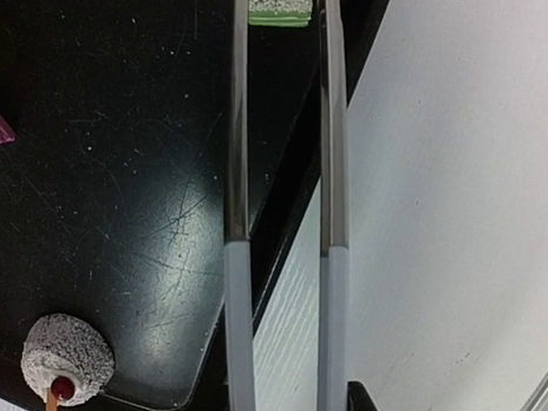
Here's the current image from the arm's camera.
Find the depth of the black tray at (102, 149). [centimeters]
I'd say 19cm.
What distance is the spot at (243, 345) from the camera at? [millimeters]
75mm, roughly.
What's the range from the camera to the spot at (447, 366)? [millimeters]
Close to 235mm.
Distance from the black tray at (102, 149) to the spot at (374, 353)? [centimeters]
It comes to 19cm.
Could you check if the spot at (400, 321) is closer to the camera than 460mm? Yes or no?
yes
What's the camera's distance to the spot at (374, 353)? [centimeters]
It's 23cm away.
